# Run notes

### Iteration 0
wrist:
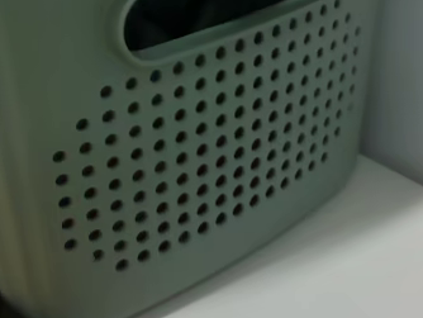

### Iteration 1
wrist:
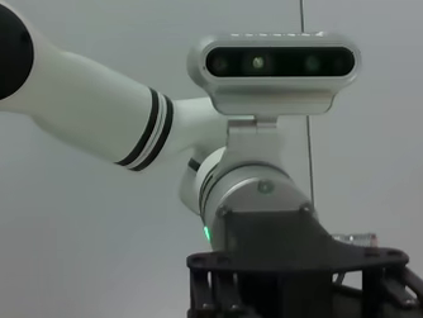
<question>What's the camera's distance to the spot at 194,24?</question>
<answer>The depth is 0.70 m.</answer>
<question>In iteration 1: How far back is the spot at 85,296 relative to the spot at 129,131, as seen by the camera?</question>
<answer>It's 0.27 m deeper.</answer>
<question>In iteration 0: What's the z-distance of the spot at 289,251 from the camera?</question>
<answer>0.38 m or so.</answer>
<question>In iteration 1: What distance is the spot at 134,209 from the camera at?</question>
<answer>Roughly 0.73 m.</answer>
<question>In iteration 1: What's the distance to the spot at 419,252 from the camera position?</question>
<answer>I'd say 0.73 m.</answer>
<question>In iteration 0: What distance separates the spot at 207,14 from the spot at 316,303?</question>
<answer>They're about 0.14 m apart.</answer>
